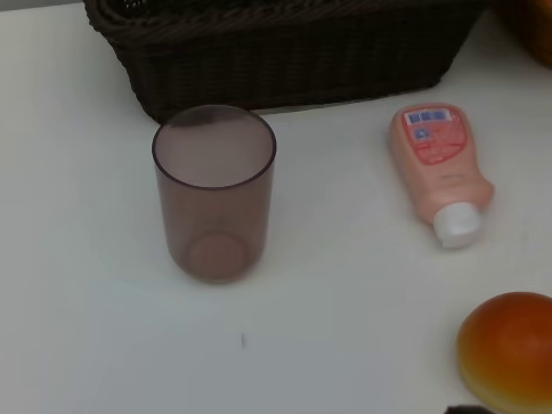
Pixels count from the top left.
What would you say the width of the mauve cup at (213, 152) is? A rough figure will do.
Maybe 6 cm.
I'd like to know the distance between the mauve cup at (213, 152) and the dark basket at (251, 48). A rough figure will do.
roughly 10 cm
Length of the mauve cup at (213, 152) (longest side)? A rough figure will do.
That's around 11 cm.
